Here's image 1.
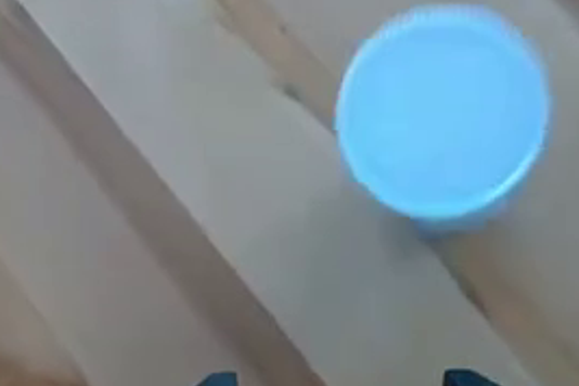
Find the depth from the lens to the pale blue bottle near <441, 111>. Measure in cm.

8.9cm.

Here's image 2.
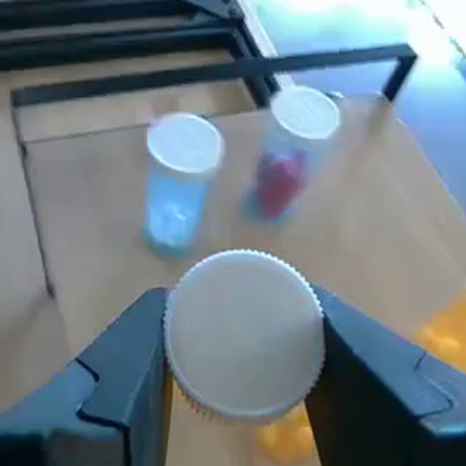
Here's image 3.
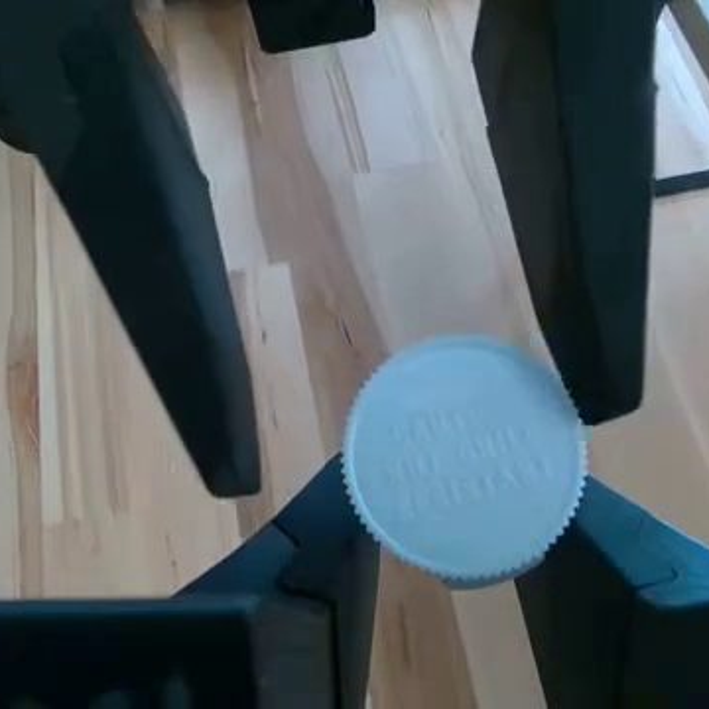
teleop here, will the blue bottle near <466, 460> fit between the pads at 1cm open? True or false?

false

